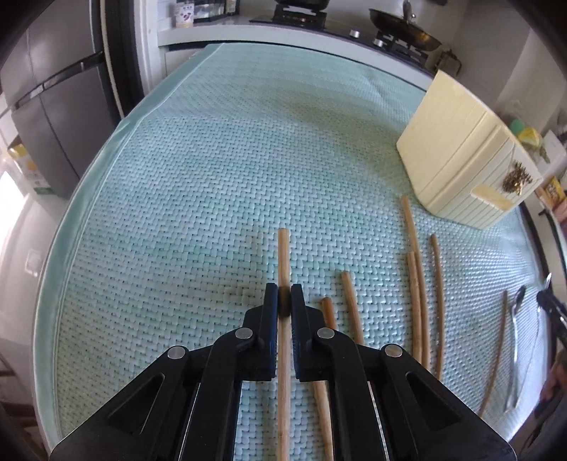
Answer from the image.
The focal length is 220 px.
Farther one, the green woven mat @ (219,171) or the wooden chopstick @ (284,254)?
the green woven mat
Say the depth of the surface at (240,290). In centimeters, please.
13.3 centimeters
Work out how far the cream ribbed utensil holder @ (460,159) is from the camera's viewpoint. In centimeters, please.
13.9 centimeters
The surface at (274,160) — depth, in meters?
0.192 meters
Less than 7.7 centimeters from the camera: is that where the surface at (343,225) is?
nope
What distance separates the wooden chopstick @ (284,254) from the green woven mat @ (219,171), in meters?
0.093 meters
